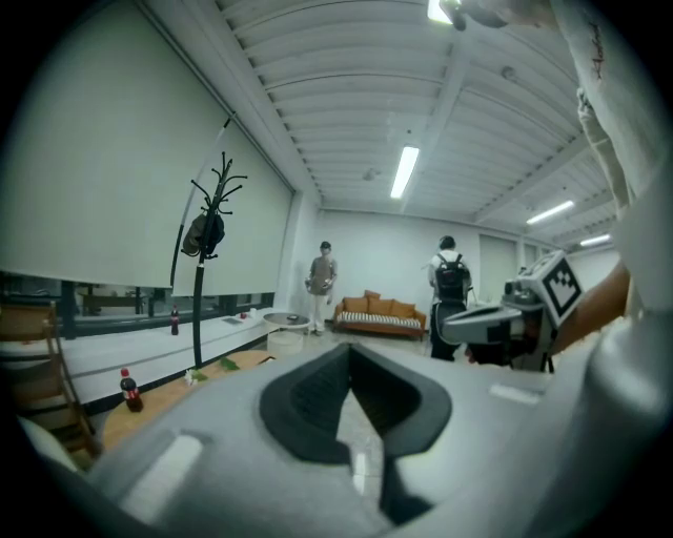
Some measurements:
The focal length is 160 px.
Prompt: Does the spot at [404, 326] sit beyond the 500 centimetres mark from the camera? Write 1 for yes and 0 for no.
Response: 0

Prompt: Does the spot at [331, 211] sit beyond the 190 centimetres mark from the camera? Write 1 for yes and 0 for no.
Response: 1

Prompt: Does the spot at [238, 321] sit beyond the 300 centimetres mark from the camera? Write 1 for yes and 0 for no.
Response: 0

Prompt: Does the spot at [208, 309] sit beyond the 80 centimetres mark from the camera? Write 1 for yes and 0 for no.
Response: 1

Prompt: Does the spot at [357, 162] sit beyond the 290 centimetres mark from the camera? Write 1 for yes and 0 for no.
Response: 0

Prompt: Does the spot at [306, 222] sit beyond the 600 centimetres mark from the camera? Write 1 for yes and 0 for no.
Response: 0

